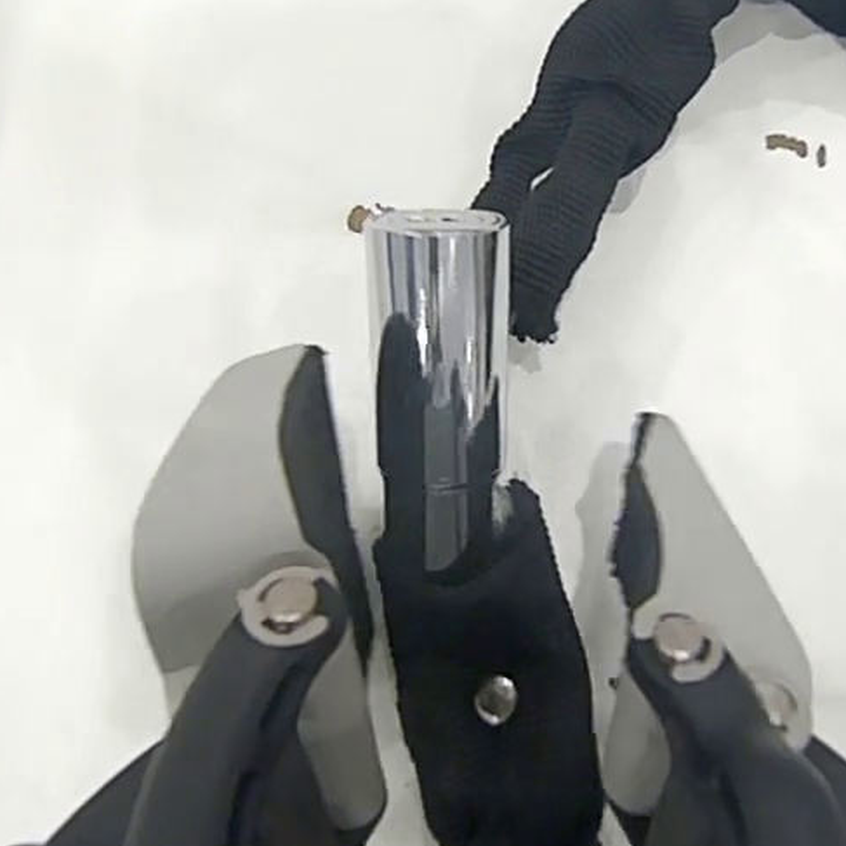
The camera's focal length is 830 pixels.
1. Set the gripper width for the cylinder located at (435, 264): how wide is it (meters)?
0.017 meters.
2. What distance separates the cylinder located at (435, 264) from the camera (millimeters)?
104 millimeters.
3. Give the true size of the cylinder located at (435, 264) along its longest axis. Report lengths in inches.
1.9 inches.
